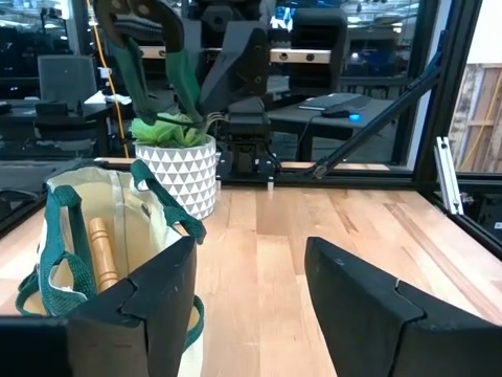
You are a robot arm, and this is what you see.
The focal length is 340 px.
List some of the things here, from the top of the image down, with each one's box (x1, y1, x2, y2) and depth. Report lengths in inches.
1. green plant: [130, 113, 207, 149]; 20.9 in
2. black office chair: [35, 118, 101, 157]; 102.7 in
3. white patterned plant pot: [136, 136, 219, 220]; 20.8 in

